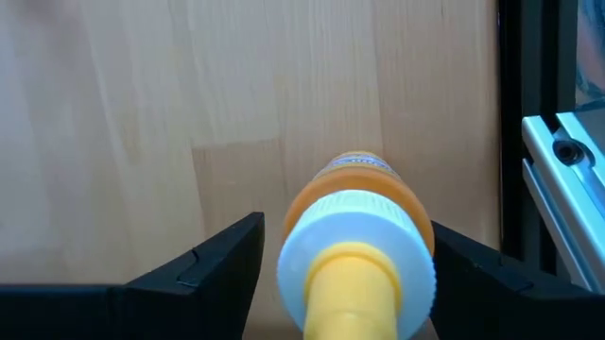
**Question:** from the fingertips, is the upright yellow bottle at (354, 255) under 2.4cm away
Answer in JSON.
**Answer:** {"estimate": false}

